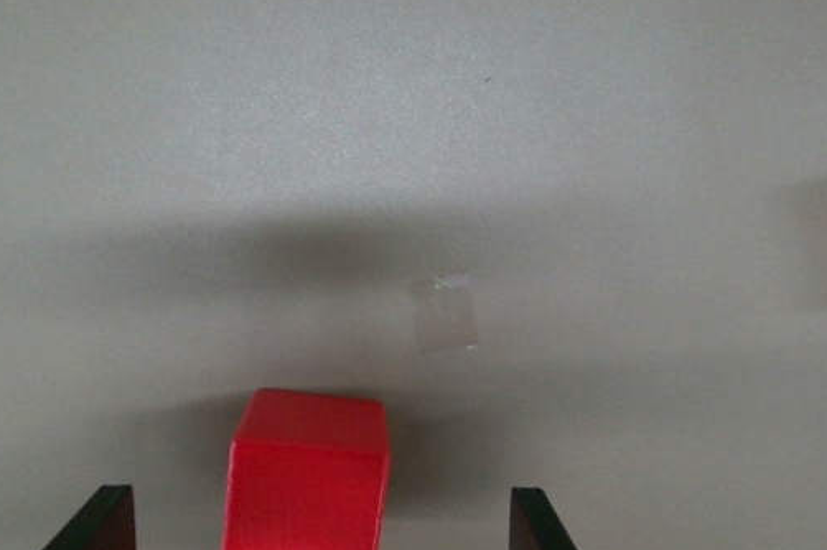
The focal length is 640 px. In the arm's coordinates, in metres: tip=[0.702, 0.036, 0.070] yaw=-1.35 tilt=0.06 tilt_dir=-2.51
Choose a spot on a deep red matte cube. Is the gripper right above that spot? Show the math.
Deep red matte cube: pixel (307, 488)
Going straight down, the gripper lands at: (328, 442)
Gap right in the picture ≈ -0.007 m
Gap up in the picture ≈ -0.013 m
Picture right, in the arm's axes = (cos(yaw), sin(yaw)) = (cos(-1.35), sin(-1.35)) = (0.219, -0.976)
Picture up, in the arm's axes = (-sin(yaw), cos(yaw)) = (0.976, 0.219)
Move = gap right * picture right + gap up * picture up = -0.007 * (0.219, -0.976) + (-0.013) * (0.976, 0.219) = (-0.014, 0.004) m
New position = tip + move = (0.702, 0.036) + (-0.014, 0.004) = (0.688, 0.040) m
Distance to move = sqrt((-0.014)^2 + 0.004^2) = 0.015 m
Lined up (within 0.02 m)? 0.015 < 0.02, so yes
